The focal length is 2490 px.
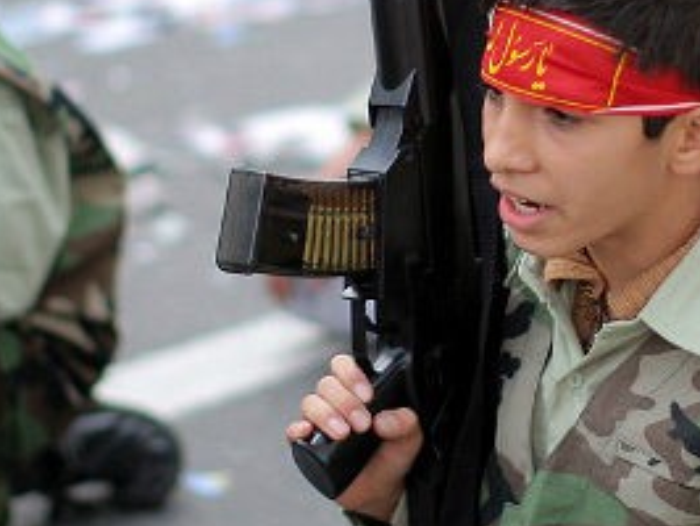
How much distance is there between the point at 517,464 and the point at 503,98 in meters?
0.42

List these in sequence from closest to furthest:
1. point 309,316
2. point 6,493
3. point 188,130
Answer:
point 6,493 → point 309,316 → point 188,130

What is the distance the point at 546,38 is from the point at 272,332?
258 centimetres

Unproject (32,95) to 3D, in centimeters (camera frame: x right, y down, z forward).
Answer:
(-50, -27, 396)

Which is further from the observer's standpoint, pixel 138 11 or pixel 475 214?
pixel 138 11

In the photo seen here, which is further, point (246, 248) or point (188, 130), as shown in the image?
point (188, 130)

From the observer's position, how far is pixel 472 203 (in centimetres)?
278

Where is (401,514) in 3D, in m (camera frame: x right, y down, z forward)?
(0.06, 0.29, 2.86)

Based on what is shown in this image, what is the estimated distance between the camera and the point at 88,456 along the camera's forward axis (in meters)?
4.36

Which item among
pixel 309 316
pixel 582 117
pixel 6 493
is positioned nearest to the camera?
pixel 582 117

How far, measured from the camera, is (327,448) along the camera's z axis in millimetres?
2670

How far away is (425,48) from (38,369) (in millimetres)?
1594

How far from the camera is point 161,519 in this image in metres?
4.33

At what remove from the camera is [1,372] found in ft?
13.2

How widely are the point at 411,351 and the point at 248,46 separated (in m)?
4.14

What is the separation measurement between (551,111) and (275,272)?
342 mm

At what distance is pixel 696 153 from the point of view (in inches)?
103

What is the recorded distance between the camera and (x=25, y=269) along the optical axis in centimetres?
393

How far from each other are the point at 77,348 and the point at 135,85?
7.97 feet

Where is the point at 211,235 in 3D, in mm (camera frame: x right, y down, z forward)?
(-311, -62, 5606)

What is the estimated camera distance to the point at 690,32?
2.56 m

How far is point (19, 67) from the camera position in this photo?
393 centimetres

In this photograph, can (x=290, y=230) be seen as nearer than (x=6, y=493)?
Yes
